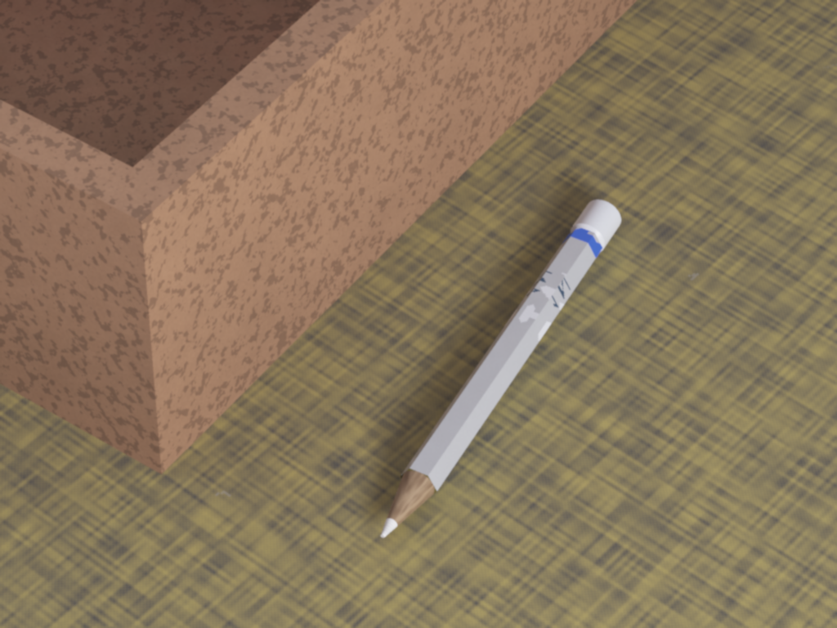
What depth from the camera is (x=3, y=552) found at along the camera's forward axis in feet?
1.953

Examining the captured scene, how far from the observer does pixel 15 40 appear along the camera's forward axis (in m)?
0.702

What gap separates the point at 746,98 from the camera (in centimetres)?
69.5

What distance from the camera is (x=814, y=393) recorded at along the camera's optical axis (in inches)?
24.76

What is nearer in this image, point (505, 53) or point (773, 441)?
point (773, 441)

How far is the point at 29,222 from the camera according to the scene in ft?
1.904

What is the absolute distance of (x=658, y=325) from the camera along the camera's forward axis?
0.642 metres

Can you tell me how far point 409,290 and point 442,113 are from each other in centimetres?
4.1

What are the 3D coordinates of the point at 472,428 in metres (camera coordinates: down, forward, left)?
(0.024, 0.613, -0.011)

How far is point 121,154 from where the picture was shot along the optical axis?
0.674 meters

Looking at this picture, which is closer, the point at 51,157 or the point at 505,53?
the point at 51,157

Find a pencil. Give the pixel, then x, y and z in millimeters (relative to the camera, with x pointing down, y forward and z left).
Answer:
(503, 361), at (10, 623, -18)

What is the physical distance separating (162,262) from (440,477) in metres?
0.078

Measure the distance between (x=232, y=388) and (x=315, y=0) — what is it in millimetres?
132

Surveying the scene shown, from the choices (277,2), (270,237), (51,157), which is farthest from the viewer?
(277,2)

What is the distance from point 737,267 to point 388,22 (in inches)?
4.13

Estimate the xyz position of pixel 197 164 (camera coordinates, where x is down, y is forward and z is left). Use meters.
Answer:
(-0.029, 0.568, 0.044)

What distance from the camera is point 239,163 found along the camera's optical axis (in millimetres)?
580
